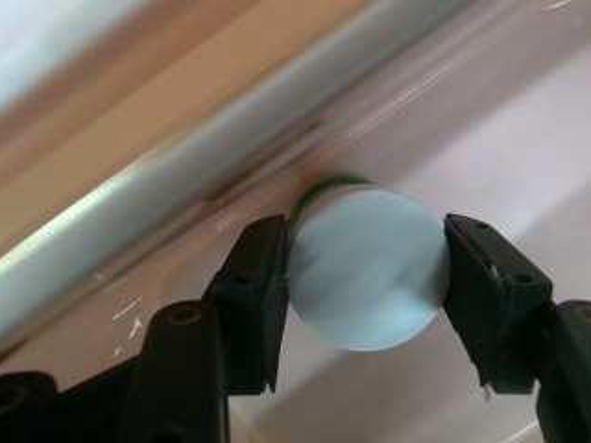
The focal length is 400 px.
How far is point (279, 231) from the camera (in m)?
0.097
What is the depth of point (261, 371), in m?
0.077
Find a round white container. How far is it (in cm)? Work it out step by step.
Pixel: (366, 270)
Edges: (362, 351), (374, 186)
Span in pixels = sqrt((374 - 362)**2 + (351 - 186)**2) = 165 px
Real span ~ 3.9 cm
Depth = focal length * real span / span in pixels = 400 * 3.9 / 165 = 9.5 cm
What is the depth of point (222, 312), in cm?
7.3
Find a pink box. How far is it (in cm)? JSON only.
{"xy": [573, 139], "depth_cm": 15.0}
